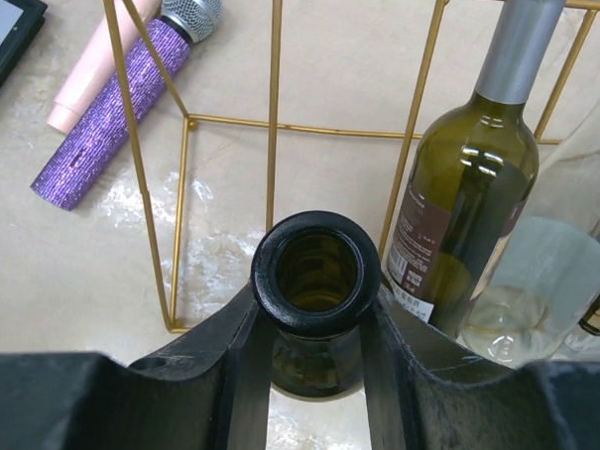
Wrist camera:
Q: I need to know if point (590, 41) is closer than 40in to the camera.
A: yes
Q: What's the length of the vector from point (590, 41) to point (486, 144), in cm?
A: Roughly 33.8cm in a straight line.
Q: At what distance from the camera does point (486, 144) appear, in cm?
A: It's 23.6cm away.
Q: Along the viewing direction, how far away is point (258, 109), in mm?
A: The camera is 419mm from point (258, 109).
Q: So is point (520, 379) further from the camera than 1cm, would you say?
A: yes
